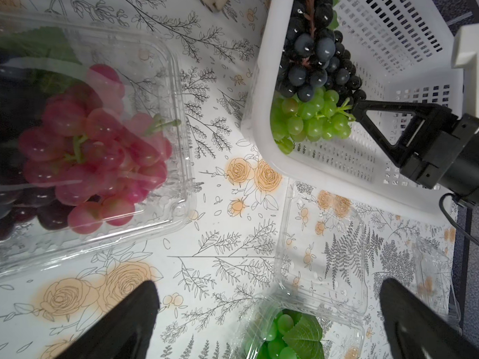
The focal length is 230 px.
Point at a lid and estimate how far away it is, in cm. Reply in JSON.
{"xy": [62, 140], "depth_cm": 12.3}
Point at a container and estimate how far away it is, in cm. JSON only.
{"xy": [155, 59], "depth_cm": 21.2}
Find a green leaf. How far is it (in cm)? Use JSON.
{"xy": [302, 338], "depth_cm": 24.7}
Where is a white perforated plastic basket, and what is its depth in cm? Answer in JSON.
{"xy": [397, 41], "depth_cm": 34.6}
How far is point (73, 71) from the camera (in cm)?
13.6
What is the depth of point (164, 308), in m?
0.215
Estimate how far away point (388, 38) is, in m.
0.344
